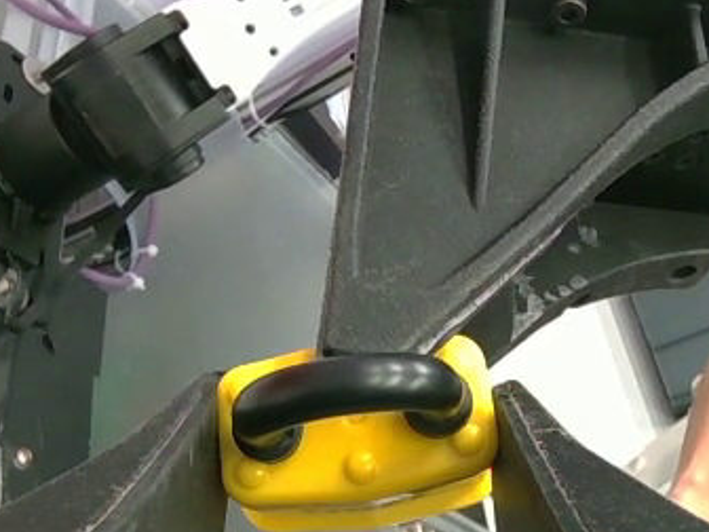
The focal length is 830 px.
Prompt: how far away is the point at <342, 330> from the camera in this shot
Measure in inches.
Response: 5.1in

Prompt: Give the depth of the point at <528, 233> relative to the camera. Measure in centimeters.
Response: 13.7cm

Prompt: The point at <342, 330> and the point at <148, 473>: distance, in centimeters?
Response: 4.0cm

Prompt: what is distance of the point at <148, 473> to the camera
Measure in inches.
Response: 3.9in

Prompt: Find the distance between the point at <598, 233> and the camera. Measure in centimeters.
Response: 20.4cm

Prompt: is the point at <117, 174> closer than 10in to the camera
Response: no

